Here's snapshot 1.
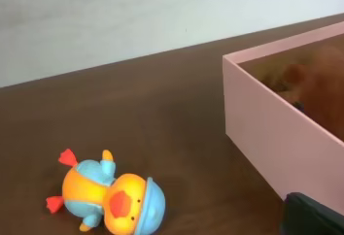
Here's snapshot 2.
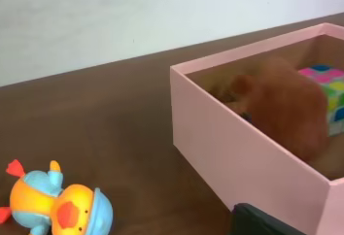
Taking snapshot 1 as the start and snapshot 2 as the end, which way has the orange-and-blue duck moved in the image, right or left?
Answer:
left
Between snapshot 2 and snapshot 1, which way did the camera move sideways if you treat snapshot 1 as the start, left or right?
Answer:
right
